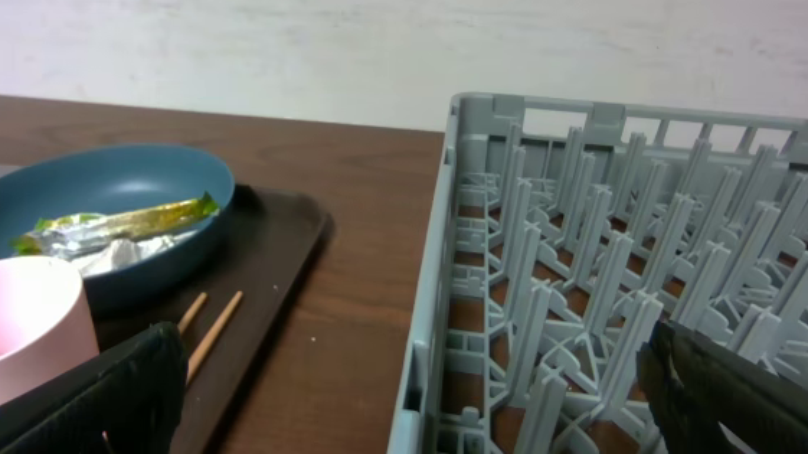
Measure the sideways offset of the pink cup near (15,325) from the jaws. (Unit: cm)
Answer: Around 20.2 centimetres left.
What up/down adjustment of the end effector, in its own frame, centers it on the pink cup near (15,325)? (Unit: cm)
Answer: It's 9.0 centimetres down in the gripper's frame.
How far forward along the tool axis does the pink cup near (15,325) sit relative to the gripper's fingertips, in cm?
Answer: Around 11.5 centimetres forward.
